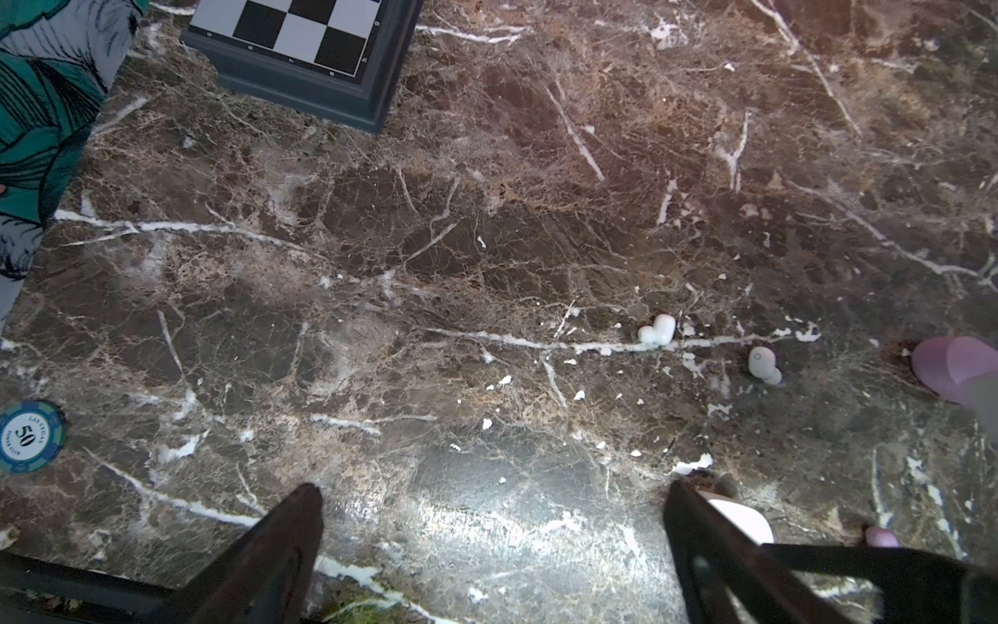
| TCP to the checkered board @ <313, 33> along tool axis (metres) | 0.226 |
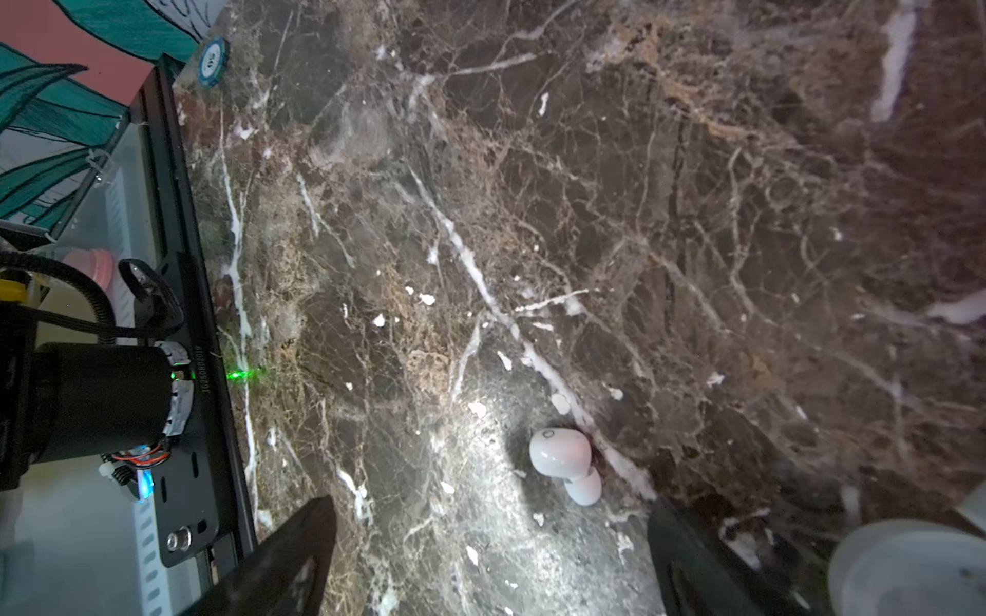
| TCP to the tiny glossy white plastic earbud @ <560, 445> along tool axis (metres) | 0.031 |
